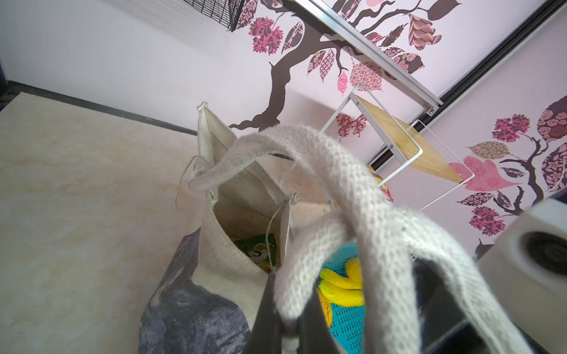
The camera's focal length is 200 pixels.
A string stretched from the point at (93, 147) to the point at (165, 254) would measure 27 cm.
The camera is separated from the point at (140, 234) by 36 cm.
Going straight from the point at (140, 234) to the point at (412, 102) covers 96 cm.
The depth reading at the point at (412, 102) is 80 cm.
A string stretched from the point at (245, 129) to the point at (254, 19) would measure 30 cm.
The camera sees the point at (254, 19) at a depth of 46 cm.
